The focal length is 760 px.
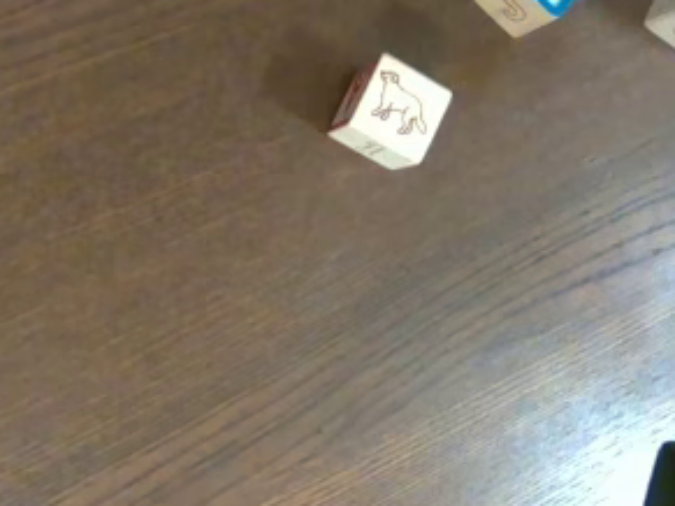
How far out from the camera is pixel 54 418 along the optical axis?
0.870ft

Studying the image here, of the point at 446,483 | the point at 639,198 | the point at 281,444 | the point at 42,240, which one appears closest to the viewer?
the point at 42,240

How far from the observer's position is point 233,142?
282 mm

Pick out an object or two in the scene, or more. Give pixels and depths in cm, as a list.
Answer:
- dog-picture block [395, 110]: 26.9 cm

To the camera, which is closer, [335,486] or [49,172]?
[49,172]

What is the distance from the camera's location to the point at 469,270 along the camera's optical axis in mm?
312

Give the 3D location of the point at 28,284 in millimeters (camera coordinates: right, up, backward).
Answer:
(-110, -11, -261)

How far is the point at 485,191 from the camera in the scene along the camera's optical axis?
1.029ft

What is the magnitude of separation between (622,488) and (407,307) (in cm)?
12.7

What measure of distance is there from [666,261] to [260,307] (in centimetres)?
18.2

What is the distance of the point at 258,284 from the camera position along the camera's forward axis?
0.939 ft

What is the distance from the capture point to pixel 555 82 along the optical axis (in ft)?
1.058

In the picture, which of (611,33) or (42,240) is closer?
(42,240)

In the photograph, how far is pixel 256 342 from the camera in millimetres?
286

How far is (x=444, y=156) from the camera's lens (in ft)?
1.011

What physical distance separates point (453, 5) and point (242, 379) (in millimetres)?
172

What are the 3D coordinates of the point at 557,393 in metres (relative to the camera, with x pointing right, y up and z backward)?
(0.092, -0.058, -0.325)

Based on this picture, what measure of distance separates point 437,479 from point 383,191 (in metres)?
0.117
